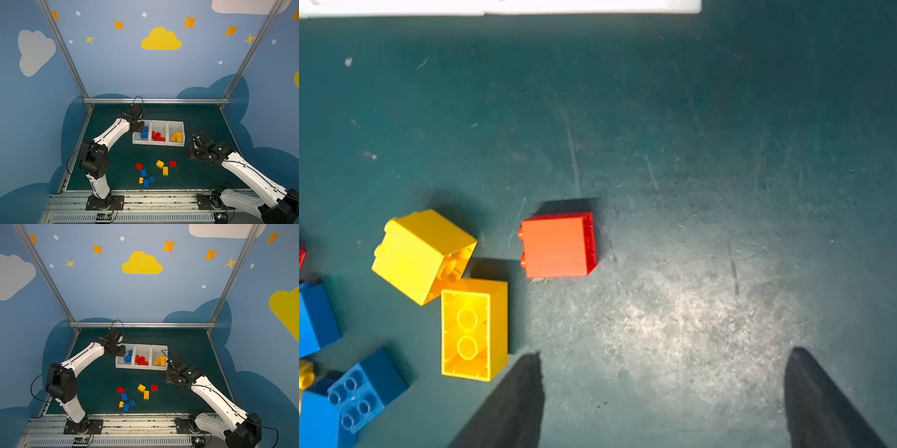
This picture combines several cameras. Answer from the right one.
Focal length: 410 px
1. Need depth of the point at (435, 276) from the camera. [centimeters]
Around 25.6 centimeters
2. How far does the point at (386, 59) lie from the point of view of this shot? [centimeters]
Around 27.6 centimeters
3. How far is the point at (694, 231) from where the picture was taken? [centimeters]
Around 23.3 centimeters
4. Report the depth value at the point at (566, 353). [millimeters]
Around 273 millimeters
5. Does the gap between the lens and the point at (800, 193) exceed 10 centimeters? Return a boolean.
True
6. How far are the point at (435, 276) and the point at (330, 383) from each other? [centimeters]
Around 13.6 centimeters
